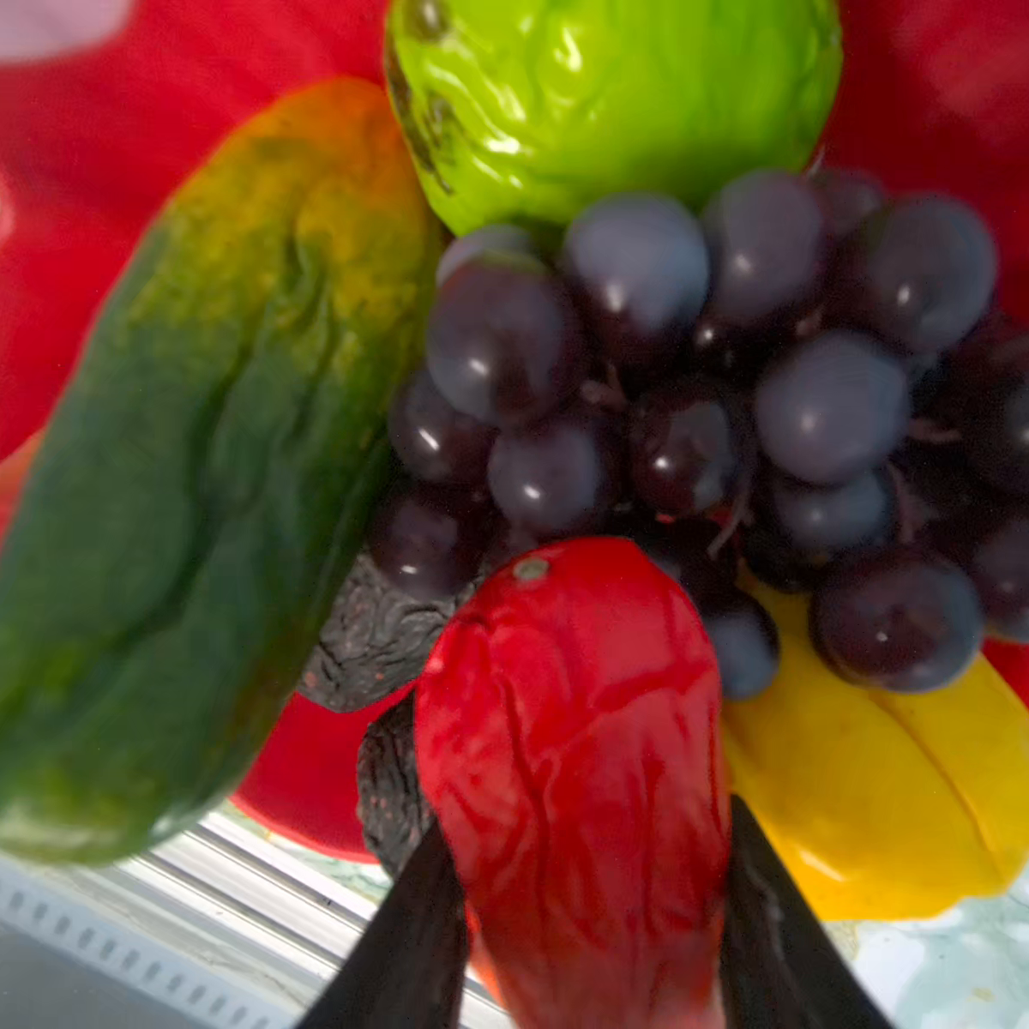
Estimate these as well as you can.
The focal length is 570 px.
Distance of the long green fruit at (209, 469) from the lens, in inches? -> approx. 2.8 inches
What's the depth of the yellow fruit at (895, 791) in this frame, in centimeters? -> approx. 9.6 centimeters
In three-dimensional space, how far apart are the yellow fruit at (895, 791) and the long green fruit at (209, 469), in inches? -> approx. 4.5 inches
